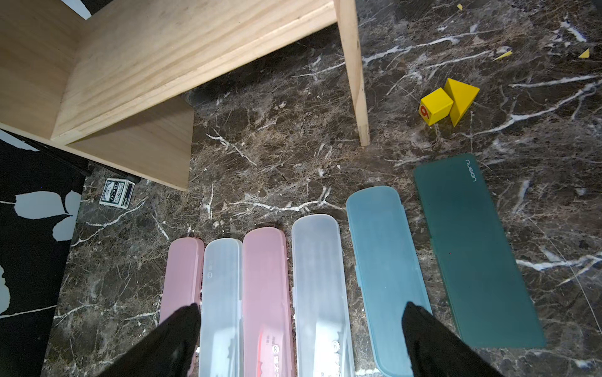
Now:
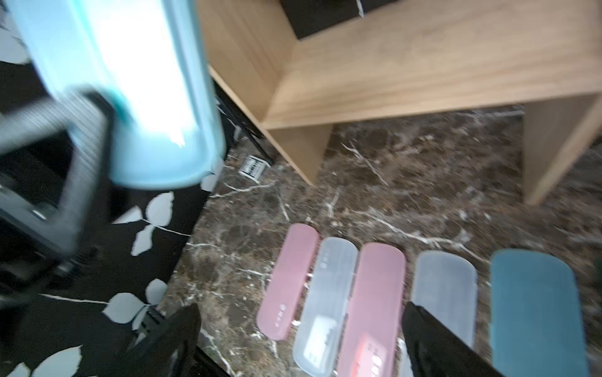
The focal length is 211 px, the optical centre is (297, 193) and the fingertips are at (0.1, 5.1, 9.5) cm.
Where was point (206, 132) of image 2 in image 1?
out of view
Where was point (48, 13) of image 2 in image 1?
out of view
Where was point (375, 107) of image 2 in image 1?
[161, 85]
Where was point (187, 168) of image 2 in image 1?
out of view
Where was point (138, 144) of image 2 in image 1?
out of view
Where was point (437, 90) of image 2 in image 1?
[212, 50]
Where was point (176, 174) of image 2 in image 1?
out of view
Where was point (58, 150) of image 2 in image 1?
out of view
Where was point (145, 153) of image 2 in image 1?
out of view
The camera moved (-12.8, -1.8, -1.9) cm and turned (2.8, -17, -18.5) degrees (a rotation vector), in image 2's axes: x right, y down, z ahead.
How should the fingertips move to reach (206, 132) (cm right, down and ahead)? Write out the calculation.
Match in image 1: out of view, so can't triangulate
Depth by eye ≈ 10.6 cm
Right of the camera ≈ -4.6 cm
Down from the camera ≈ -2.9 cm
Offset = (right, down, depth) - fingertips = (-4.6, -2.9, 10.6) - (0.1, 5.1, 9.5) = (-4.7, -8.0, 1.1) cm
Would closing now pinch that exact spot? no
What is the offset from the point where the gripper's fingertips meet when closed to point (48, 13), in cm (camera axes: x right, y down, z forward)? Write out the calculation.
Match in image 1: out of view, so can't triangulate
Depth by eye ≈ 9.4 cm
Right of the camera ≈ -11.0 cm
Down from the camera ≈ -7.4 cm
Offset = (right, down, depth) - fingertips = (-11.0, -7.4, 9.4) - (0.1, 5.1, 9.5) = (-11.1, -12.5, -0.1) cm
Would closing now pinch that exact spot? no
